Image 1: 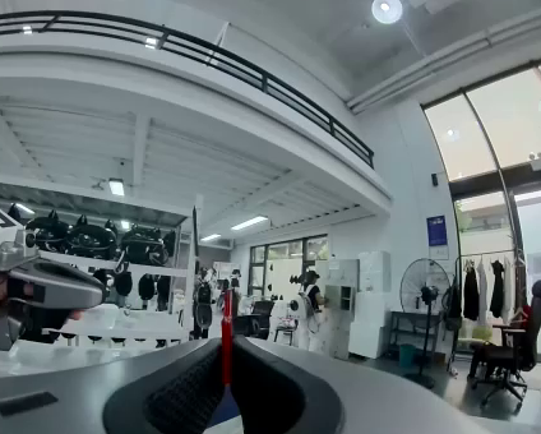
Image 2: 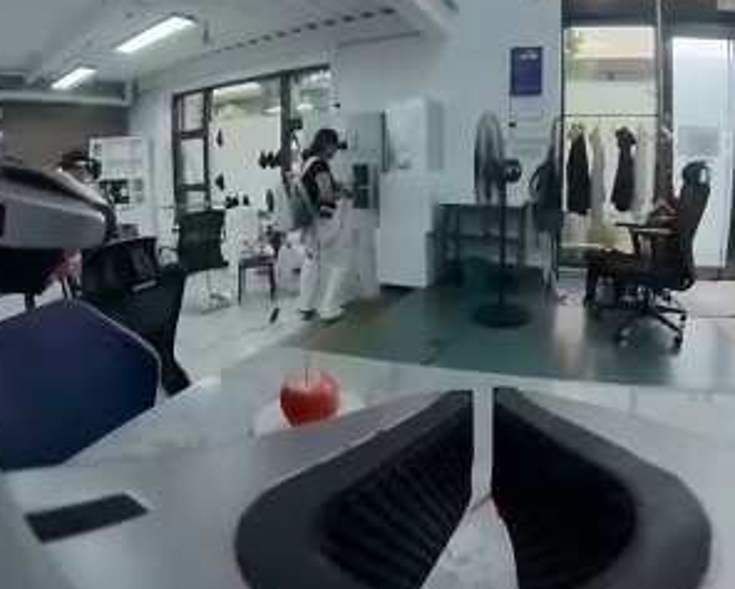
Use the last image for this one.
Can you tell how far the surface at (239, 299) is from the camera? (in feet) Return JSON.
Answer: {"result_ft": 13.1}
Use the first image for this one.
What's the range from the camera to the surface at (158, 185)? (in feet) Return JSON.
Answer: {"result_ft": 9.8}
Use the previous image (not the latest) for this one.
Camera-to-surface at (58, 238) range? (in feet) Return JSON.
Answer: {"result_ft": 2.5}
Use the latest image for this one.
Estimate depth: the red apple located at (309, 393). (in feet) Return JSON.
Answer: {"result_ft": 1.7}
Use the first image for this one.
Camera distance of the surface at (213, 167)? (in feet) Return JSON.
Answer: {"result_ft": 8.6}
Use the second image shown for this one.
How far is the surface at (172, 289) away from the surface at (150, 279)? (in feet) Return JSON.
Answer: {"result_ft": 0.6}
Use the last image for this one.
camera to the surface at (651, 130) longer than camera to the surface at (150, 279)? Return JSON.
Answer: {"result": true}
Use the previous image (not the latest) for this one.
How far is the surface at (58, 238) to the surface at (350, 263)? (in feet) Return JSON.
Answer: {"result_ft": 12.6}
